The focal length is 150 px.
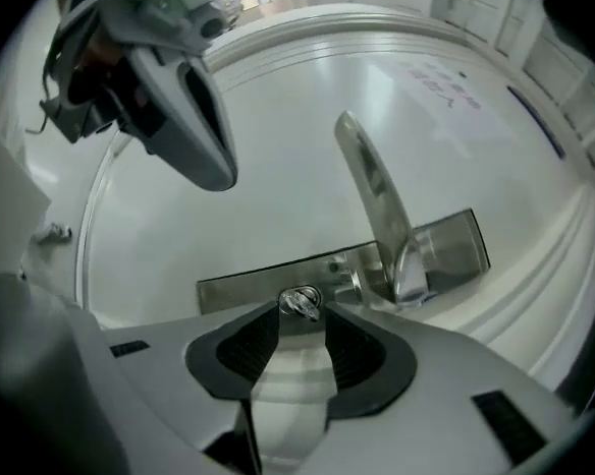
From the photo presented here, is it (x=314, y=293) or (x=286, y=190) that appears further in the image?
(x=286, y=190)

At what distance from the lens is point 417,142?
5.65 inches

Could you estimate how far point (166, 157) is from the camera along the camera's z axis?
6.4cm

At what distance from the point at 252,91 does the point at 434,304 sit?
440 millimetres

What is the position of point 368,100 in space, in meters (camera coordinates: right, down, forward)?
(0.107, -0.207, 0.170)

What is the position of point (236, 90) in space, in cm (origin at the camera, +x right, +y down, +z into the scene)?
(-13.8, -32.7, 24.7)

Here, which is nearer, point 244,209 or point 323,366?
point 323,366

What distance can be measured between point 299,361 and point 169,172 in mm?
355

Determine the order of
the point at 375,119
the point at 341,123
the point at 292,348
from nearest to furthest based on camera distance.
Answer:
the point at 341,123 < the point at 292,348 < the point at 375,119

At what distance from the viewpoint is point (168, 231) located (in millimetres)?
199

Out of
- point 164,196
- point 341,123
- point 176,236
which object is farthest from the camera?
point 164,196

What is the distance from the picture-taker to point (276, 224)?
0.16 metres

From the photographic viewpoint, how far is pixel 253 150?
19.2 cm

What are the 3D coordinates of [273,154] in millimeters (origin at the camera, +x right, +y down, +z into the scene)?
(-32, -108, 183)

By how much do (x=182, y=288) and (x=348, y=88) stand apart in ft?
1.28

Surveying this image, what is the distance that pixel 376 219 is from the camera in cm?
8.6

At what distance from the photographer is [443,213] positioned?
0.12 m

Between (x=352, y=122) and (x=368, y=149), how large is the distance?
26 millimetres

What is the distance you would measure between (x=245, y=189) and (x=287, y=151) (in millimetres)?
74

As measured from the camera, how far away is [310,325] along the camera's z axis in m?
0.13

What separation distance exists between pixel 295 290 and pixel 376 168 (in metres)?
0.12

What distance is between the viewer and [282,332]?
0.434 feet

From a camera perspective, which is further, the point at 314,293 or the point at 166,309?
the point at 166,309
